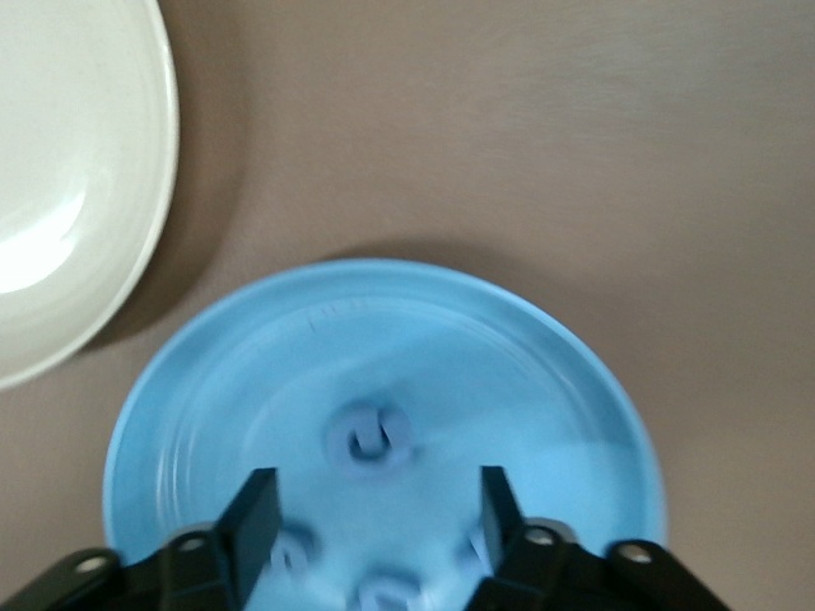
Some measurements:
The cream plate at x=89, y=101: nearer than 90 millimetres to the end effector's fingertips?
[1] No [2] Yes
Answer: [1]
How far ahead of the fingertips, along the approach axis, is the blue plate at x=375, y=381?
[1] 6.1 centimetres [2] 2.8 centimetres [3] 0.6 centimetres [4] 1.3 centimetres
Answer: [2]
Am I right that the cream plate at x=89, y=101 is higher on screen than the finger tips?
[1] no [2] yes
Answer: [2]
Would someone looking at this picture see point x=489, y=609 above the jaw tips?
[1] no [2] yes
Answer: [1]
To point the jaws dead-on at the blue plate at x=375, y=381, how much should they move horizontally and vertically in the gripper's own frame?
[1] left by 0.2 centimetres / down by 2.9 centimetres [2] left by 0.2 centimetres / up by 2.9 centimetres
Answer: [2]
